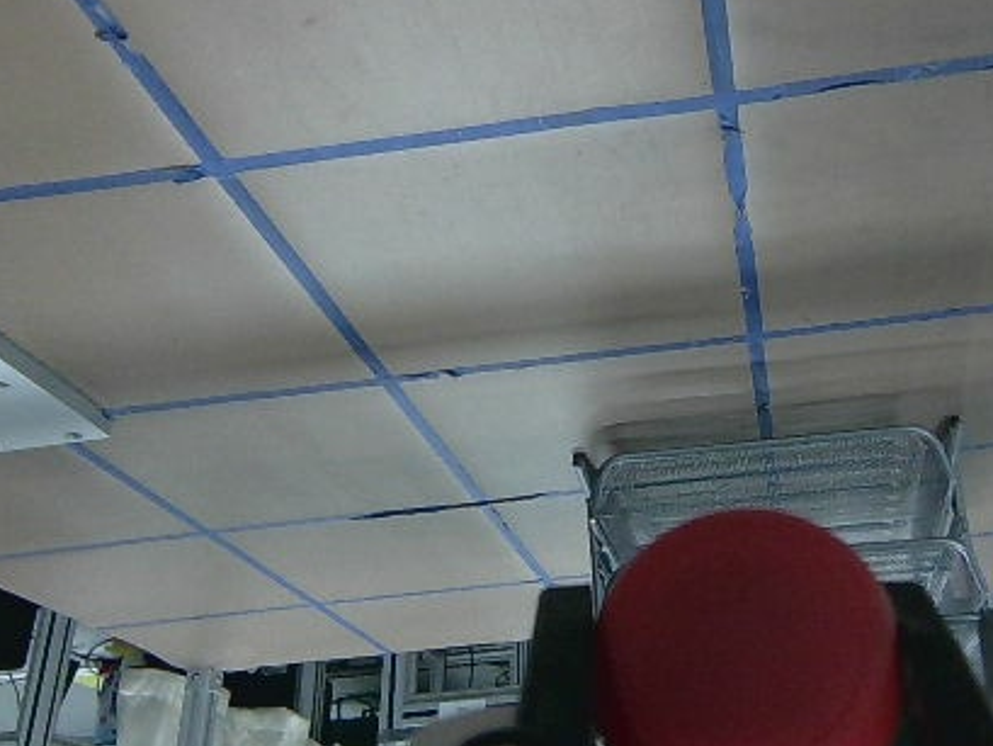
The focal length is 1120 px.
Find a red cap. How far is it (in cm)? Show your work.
Position in the image: (746, 630)
Edge pixels: (598, 667), (897, 667)
Apparent span = 897 - 598 = 299 px
Physical span ~ 3.5 cm
Distance = focal length * physical span / apparent span = 1120 * 3.5 / 299 = 13.1 cm
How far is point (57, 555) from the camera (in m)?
0.99
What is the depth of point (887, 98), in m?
0.52
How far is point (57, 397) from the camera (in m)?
0.69
